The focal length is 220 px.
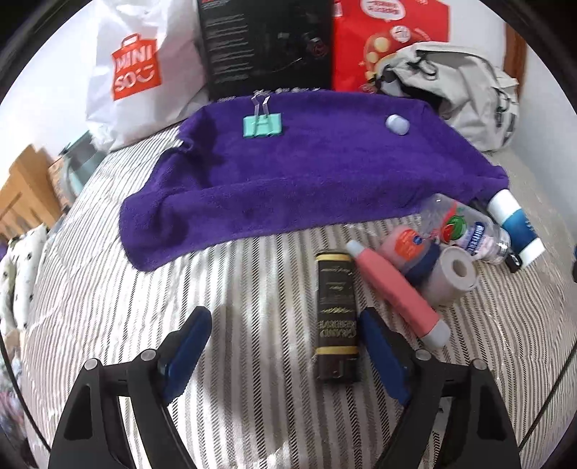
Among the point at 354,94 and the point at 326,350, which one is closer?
the point at 326,350

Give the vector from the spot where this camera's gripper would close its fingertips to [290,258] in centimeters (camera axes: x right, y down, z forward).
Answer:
(0.4, -2.9, 1.3)

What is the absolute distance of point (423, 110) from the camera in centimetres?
23.5

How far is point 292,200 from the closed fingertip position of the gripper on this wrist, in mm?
66

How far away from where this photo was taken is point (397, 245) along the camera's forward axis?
12.4 centimetres

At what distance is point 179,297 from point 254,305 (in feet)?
0.168

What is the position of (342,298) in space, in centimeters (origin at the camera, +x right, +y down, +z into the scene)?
(3.1, 2.7, 11.6)

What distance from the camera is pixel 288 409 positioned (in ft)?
0.299

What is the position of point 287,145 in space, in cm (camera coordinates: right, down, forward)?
(0.3, -11.1, 21.6)

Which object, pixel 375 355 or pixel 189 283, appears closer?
pixel 375 355

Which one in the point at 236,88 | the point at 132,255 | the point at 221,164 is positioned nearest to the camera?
the point at 132,255

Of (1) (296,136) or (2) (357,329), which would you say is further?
(1) (296,136)

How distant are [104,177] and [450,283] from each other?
420mm

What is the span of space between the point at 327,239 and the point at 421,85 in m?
0.298

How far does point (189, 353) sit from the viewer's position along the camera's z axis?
0.081 m

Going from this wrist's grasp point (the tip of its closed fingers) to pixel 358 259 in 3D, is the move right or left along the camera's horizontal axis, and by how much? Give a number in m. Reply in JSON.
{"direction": "right", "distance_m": 0.045}

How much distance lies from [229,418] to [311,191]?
0.457ft

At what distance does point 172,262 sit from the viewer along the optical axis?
14.7cm

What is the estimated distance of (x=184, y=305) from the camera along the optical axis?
12.8 centimetres

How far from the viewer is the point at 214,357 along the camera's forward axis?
0.358ft

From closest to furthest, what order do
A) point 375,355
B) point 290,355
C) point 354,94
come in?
point 375,355
point 290,355
point 354,94

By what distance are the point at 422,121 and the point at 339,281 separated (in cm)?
29.8

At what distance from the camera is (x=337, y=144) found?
0.705 ft

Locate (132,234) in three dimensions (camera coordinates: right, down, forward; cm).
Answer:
(-10.1, -1.0, 12.2)

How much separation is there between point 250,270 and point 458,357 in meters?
0.148

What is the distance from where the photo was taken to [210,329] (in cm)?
10.9

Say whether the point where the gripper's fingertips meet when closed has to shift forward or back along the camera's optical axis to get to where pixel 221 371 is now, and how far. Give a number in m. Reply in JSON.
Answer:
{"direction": "back", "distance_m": 0.026}
